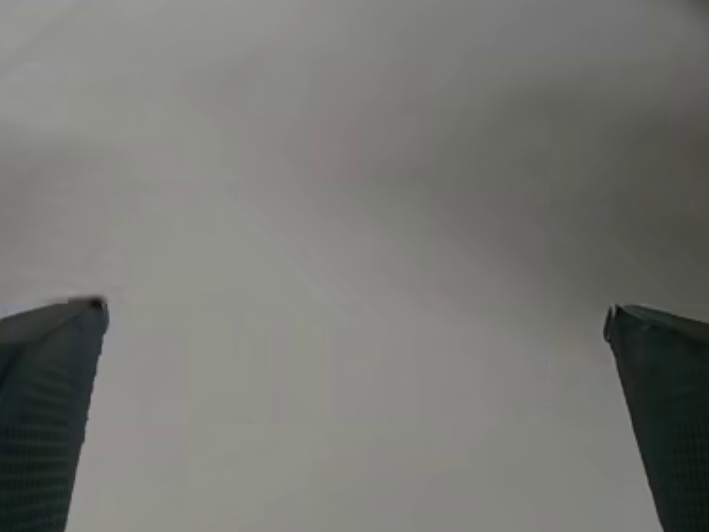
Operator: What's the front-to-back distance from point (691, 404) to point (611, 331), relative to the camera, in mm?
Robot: 24 millimeters.
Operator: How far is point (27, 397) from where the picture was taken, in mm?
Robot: 71 millimeters.
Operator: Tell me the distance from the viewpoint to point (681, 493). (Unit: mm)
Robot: 83 millimeters.
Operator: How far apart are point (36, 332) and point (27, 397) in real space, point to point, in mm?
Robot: 9 millimeters.
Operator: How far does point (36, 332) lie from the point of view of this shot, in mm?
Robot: 77 millimeters.
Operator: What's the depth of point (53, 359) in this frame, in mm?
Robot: 79 millimeters.
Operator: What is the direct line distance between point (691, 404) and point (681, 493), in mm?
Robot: 10 millimeters.
